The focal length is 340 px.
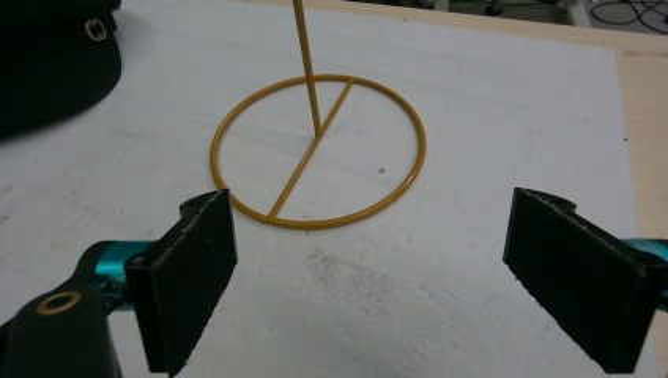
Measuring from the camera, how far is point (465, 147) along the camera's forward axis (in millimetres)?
244

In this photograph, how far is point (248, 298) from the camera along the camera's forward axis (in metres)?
0.186

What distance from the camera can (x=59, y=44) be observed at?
1.026 feet

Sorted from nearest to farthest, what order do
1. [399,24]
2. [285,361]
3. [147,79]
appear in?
[285,361], [147,79], [399,24]

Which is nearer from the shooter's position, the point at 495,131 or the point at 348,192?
the point at 348,192

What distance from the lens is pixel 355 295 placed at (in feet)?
0.597

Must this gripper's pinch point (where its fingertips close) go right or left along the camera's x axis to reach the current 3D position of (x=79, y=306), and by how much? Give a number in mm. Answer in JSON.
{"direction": "left", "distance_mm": 51}

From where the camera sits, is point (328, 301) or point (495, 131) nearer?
point (328, 301)

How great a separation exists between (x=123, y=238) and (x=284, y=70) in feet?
0.649

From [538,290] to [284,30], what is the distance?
1.177 feet

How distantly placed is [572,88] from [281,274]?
0.270 metres

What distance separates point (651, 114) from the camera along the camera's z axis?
252 mm

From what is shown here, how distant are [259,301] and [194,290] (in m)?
0.116

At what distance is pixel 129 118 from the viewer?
0.958 feet

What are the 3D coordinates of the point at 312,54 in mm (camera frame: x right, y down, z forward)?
(-20, -131, 334)

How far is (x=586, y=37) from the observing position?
12.82 inches

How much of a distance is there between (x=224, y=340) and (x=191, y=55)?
0.961ft

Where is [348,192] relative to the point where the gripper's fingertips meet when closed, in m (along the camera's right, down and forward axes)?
(0.001, -0.004, 0.113)

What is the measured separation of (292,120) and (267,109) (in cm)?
2.8

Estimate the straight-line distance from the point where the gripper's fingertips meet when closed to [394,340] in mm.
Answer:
89

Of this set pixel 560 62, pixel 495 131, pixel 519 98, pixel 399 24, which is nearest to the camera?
pixel 495 131

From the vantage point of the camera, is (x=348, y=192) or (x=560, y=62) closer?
(x=348, y=192)

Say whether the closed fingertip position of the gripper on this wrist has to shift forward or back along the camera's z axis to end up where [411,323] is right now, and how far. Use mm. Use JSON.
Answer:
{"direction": "forward", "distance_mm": 59}

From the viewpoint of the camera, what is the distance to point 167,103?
0.302 metres

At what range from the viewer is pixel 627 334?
65 mm

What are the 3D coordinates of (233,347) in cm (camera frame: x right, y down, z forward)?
(-5.0, 7.9, 17.0)

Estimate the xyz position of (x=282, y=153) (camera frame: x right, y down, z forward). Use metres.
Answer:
(-0.037, -0.026, 0.252)
